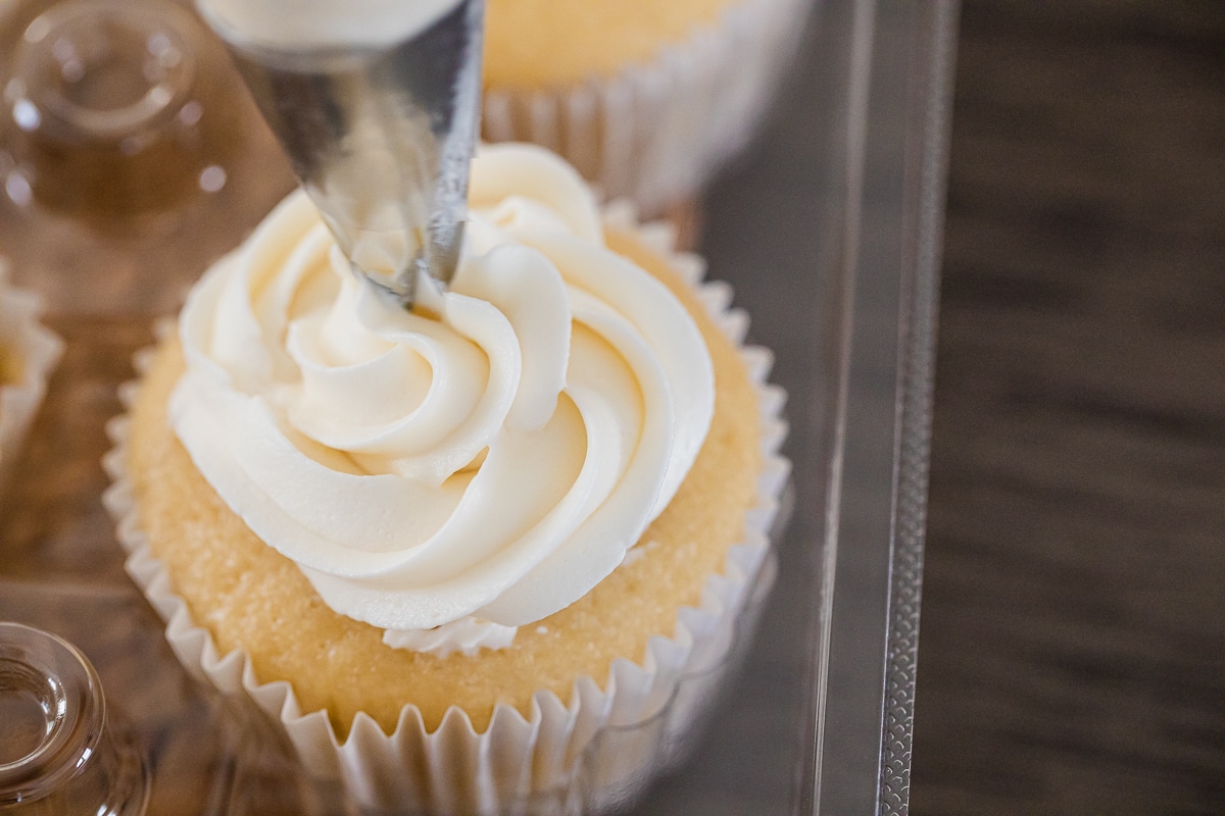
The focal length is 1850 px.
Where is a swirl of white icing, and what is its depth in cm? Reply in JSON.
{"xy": [446, 406], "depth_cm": 18.1}
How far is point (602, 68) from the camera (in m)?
0.241
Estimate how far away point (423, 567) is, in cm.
18.0
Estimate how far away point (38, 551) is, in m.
0.215
